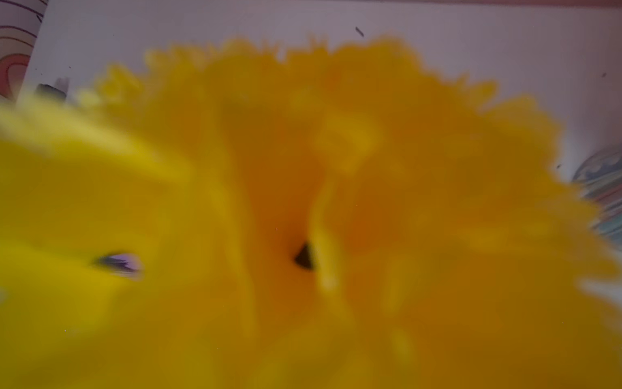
farther from camera: the point at (181, 15) than the point at (607, 68)? Yes or no? Answer: yes
distance camera the point at (454, 9)
Give it in metres. Round it. Answer: roughly 0.31 m
Depth to the point at (401, 18), please. Give it in metres. Round it. Answer: roughly 0.32 m
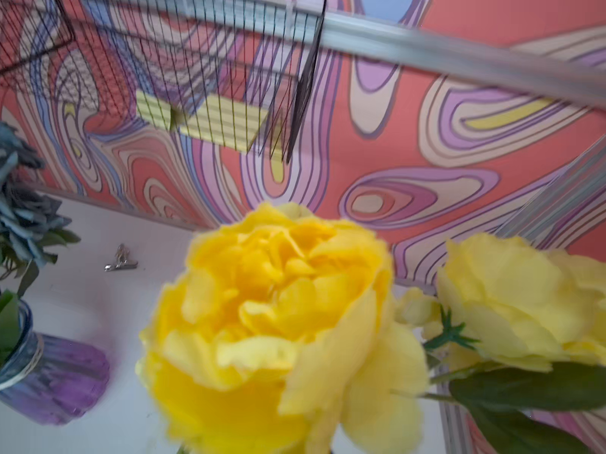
farther from camera: the point at (180, 70) than the point at (555, 243)? Yes or no? Answer: no
distance camera the point at (544, 215)
Give it in metres. Round it. Answer: roughly 0.45 m
Depth to the point at (60, 62), please. Give it in metres. Round it. Answer: roughly 0.44 m
